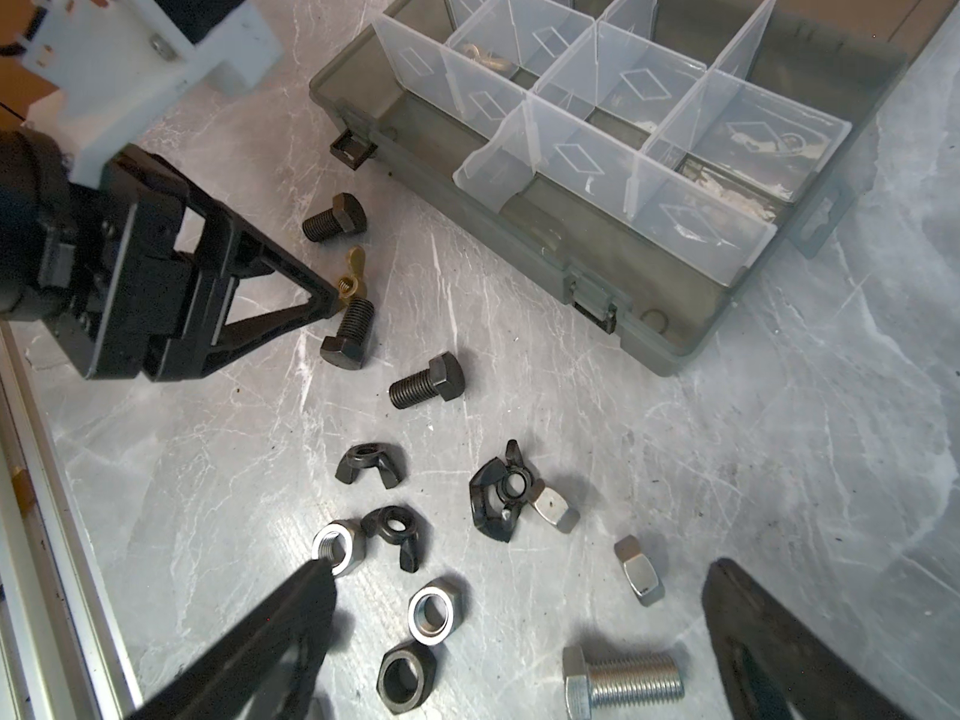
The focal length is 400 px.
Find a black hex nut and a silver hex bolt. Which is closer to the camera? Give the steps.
Black hex nut: pixel (406, 677), depth ≈ 19.5 cm
Silver hex bolt: pixel (624, 689), depth ≈ 16.9 cm
Depths: 16.9 < 19.5
Closer: silver hex bolt
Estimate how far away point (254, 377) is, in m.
0.267
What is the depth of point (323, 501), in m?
0.233
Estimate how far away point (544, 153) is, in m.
0.252
